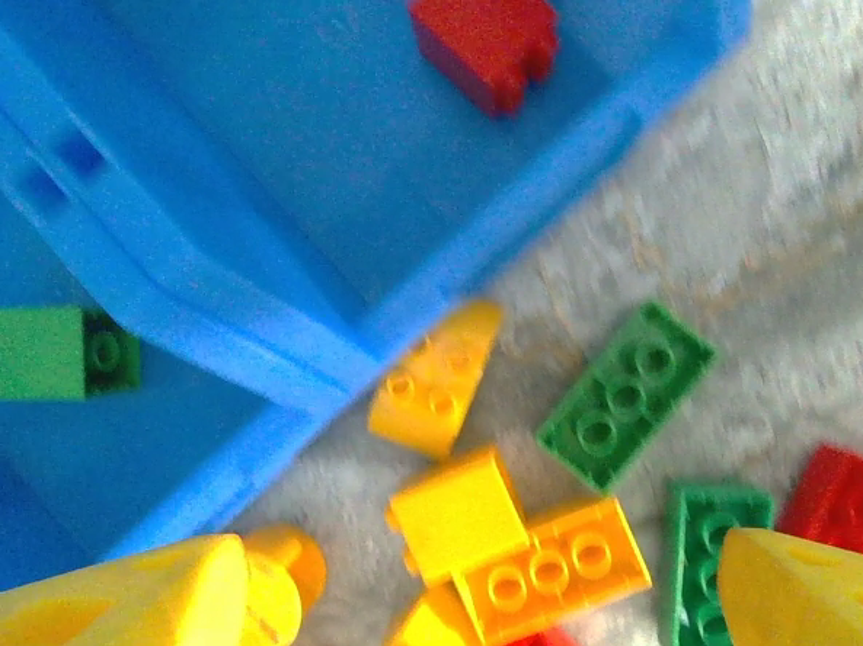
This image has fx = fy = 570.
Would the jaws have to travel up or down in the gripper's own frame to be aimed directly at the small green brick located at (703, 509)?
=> For pointing at the small green brick located at (703, 509), the required vertical shift in the gripper's own frame is down.
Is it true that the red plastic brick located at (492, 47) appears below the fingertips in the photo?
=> No.
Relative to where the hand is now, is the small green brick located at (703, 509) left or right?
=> To grasp the small green brick located at (703, 509), the jaws have to slide right.
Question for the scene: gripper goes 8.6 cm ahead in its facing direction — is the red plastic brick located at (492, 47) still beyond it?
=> yes
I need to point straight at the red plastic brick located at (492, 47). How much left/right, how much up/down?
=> You point straight at the red plastic brick located at (492, 47) after moving 0.3 cm right and 8.1 cm up.
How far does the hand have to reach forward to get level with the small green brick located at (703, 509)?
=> The forward distance from the fingertips along the gripper's axis to the small green brick located at (703, 509) is 8.7 cm.
